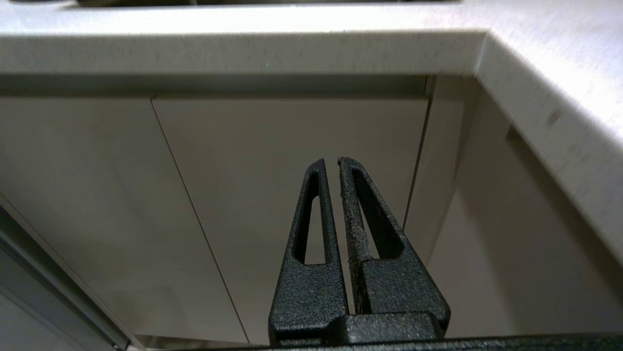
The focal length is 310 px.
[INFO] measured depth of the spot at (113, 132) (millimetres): 393
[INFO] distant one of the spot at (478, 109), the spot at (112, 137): spot at (112, 137)
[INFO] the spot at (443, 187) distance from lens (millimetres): 404
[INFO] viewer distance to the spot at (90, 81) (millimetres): 353
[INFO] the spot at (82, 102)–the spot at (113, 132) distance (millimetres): 45
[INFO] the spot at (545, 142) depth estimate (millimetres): 187
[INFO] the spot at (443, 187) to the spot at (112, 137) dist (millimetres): 429
